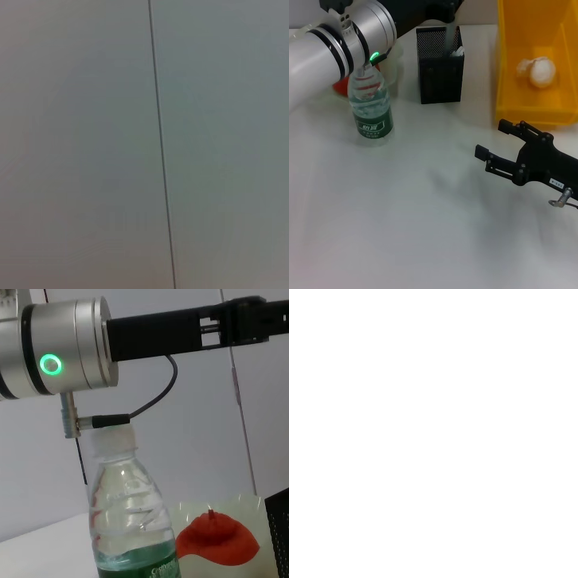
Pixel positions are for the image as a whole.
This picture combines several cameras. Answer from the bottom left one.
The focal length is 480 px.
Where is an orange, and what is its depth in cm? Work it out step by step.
Pixel: (217, 543)
Edges: (181, 531), (258, 544)
Apparent size = sqrt((258 - 181)**2 + (544 - 531)**2) = 78 px
Physical size ~ 7.3 cm
Depth = focal length * physical size / apparent size = 480 * 7.3 / 78 = 44.9 cm
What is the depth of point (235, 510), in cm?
56.9
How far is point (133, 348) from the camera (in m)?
0.312
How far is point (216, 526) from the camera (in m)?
0.455
